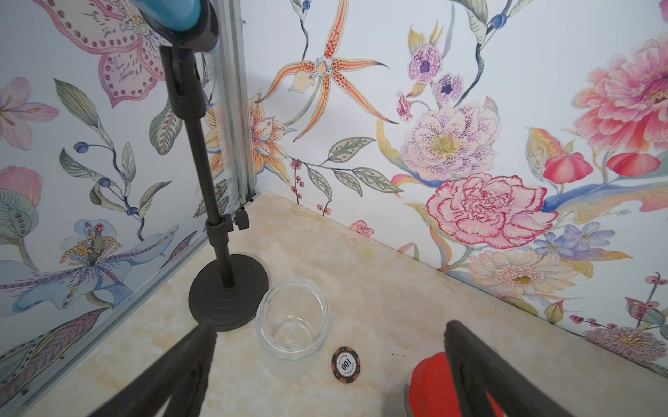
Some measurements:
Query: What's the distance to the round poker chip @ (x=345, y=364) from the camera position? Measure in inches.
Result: 12.5 in
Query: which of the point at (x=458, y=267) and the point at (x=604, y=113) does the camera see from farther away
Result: The point at (x=458, y=267)
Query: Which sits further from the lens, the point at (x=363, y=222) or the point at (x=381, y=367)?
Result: The point at (x=363, y=222)
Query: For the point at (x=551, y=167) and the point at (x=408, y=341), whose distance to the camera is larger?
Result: The point at (x=408, y=341)
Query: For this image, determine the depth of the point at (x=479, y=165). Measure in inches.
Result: 12.7 in
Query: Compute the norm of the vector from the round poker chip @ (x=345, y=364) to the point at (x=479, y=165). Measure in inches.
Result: 12.4 in
